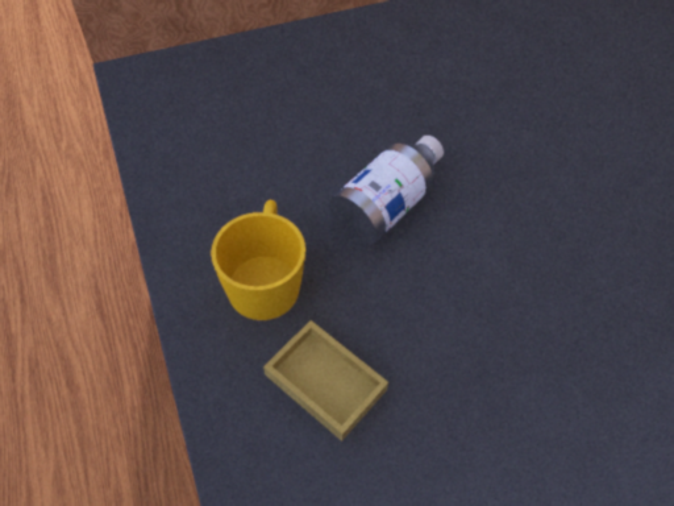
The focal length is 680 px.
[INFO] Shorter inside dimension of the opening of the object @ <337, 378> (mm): 53
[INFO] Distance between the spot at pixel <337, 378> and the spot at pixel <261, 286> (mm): 111
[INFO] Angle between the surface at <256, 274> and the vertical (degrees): 90
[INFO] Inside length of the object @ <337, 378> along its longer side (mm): 84
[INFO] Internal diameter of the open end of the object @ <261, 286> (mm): 78
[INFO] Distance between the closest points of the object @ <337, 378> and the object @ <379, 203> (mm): 107
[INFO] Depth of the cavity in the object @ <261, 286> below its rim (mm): 61
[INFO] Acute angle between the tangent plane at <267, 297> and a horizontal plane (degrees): 85
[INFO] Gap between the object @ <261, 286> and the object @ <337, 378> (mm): 28
